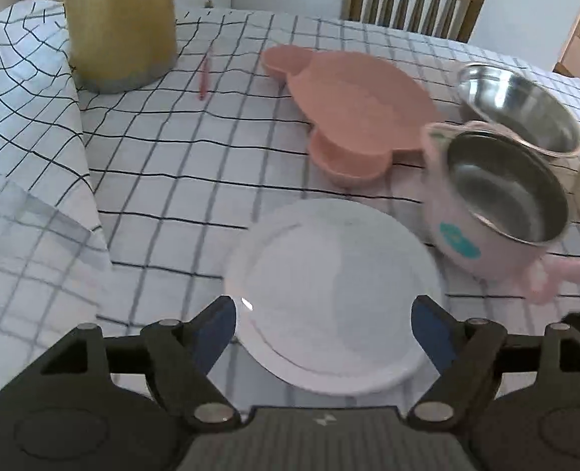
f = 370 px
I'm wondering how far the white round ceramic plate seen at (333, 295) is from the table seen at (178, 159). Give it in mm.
192 mm
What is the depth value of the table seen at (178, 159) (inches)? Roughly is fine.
Around 13 in.
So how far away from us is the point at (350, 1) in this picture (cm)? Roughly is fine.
The depth is 101 cm.
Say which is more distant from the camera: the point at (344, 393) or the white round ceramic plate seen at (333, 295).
I'd go with the white round ceramic plate seen at (333, 295).
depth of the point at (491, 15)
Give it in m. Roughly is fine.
Depth: 1.02 m.
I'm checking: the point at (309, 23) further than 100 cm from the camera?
Nope.
